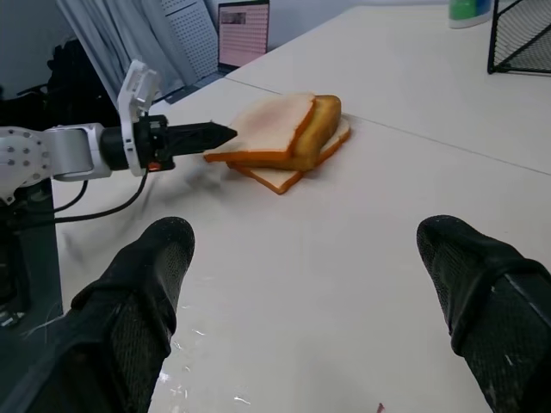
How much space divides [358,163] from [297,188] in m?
0.068

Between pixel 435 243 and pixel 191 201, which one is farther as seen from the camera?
pixel 191 201

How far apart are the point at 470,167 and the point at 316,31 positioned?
600mm

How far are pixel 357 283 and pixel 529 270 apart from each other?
17.4 cm

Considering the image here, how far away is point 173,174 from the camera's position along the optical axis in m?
0.454

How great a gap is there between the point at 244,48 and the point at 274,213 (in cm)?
92.3

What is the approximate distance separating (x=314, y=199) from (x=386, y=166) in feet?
0.257

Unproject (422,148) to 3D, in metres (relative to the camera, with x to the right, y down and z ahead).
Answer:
(0.151, -0.059, 0.339)

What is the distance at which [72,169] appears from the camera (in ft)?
1.136

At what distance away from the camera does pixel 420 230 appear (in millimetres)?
100

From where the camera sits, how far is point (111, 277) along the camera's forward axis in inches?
2.67

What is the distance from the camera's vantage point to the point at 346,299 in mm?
227

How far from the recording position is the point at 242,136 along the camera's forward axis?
15.56 inches

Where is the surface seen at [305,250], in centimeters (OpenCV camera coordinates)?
(2.7, 3.6, 27.8)

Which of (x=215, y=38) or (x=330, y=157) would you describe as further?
(x=215, y=38)

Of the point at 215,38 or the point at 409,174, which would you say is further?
the point at 215,38

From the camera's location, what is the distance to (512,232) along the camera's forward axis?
23.6 centimetres

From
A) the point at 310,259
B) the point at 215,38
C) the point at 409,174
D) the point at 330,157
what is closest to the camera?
the point at 310,259

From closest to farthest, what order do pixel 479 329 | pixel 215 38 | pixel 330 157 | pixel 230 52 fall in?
pixel 479 329 → pixel 330 157 → pixel 230 52 → pixel 215 38

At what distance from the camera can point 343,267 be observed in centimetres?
24.9

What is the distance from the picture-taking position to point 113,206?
433 millimetres

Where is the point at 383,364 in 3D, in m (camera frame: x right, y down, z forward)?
(0.063, 0.090, 0.191)

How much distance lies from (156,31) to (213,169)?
116.6 centimetres
